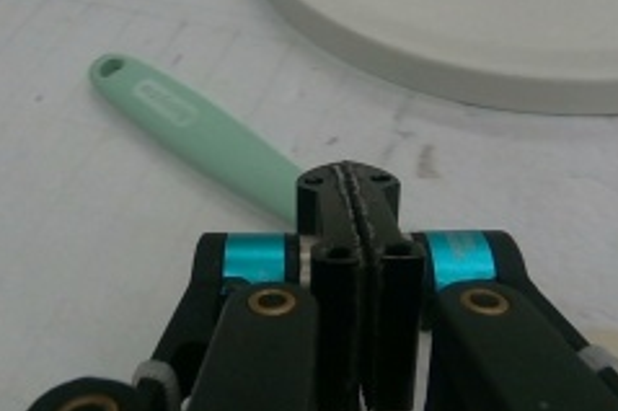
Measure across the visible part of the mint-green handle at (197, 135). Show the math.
Physical size ≈ 1.6 cm
Opposite edges: (184, 156), (216, 109)
Apparent size = √((216 − 184)² + (156 − 109)²) = 57 px
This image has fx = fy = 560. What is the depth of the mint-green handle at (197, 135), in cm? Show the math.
Distance from the camera = focal length × physical size / apparent size = 560 × 1.6 / 57 = 15.7 cm
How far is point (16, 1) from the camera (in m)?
0.206
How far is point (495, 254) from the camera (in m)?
0.081
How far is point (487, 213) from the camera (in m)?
0.132
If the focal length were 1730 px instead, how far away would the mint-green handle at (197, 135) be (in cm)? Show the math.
Distance from the camera = focal length × physical size / apparent size = 1730 × 1.6 / 57 = 48.6 cm
